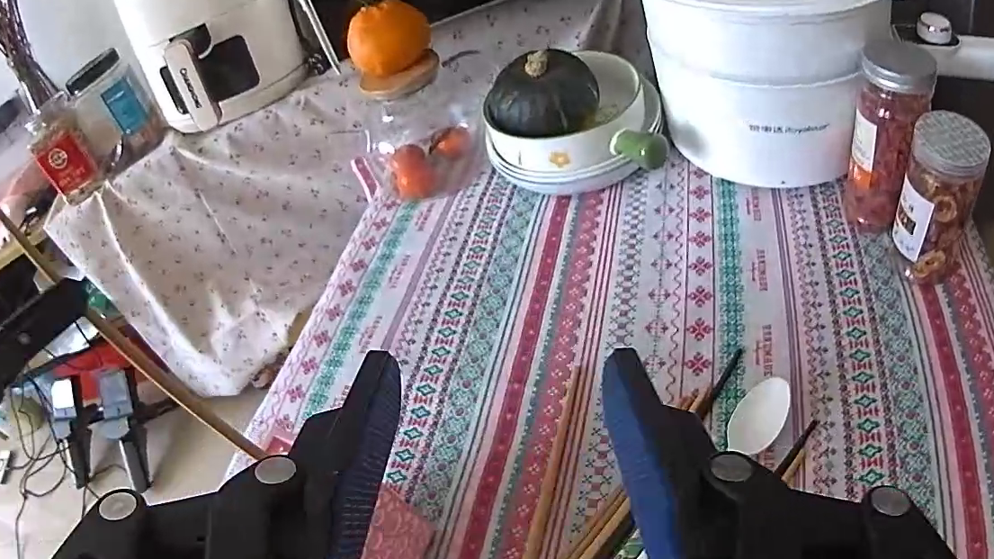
Depth comparison of the orange at pixel (389, 35) and the white pot at pixel (759, 67): the farther is the orange.
From the image, the width of the dark squash at pixel (541, 94) is estimated at 10 cm.
The photo places the dark squash at pixel (541, 94) at a depth of 47 cm.
